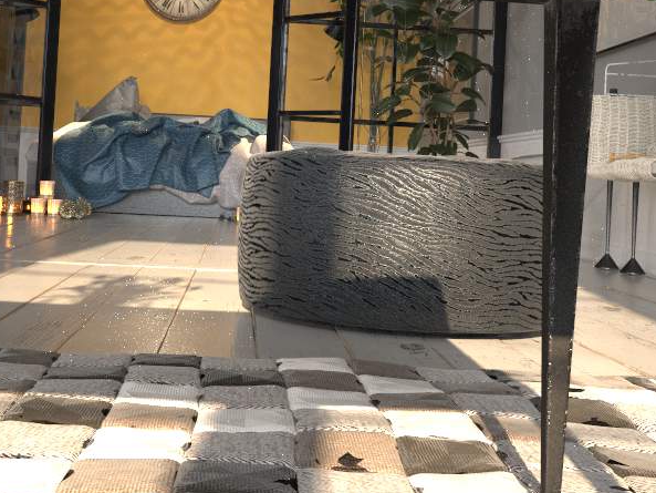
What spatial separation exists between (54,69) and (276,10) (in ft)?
4.40

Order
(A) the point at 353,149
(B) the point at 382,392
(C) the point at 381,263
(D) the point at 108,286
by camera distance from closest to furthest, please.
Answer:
(B) the point at 382,392, (C) the point at 381,263, (D) the point at 108,286, (A) the point at 353,149

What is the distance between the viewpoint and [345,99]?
536cm

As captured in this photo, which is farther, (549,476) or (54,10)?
(54,10)

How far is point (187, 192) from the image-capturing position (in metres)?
6.13

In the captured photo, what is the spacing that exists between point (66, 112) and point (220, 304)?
6.48 metres

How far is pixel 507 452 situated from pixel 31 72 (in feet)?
16.3

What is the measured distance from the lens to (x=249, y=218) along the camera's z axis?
6.63ft

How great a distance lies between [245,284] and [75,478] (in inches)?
47.2

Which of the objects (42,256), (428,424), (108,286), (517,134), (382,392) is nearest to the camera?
(428,424)

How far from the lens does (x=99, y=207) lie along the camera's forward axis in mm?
6181

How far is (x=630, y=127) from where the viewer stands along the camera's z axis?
3463mm

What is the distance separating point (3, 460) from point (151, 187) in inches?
208

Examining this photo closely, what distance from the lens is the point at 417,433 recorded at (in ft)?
3.54

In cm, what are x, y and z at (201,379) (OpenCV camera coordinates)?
(-16, 17, 129)

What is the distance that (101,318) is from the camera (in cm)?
188

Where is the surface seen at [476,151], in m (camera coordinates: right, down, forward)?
(0.89, -0.57, 5.87)

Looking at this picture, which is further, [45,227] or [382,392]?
[45,227]

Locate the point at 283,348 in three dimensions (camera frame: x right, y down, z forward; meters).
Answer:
(-0.08, 0.17, 1.68)

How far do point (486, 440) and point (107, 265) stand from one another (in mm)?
1994

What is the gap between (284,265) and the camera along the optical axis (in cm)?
191

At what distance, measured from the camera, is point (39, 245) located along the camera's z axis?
3.47m

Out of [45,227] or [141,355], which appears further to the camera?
[45,227]
